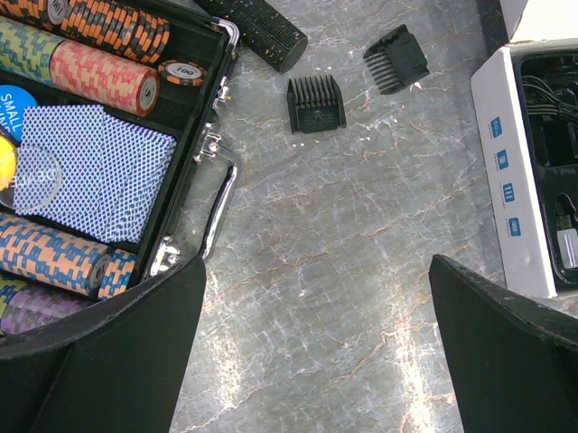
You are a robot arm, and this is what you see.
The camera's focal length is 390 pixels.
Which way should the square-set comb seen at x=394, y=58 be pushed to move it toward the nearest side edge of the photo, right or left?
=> Right.
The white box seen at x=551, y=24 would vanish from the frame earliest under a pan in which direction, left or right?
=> Left.
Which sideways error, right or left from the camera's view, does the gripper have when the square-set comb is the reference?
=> Left.
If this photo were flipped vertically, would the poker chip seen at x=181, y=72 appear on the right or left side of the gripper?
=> Left.
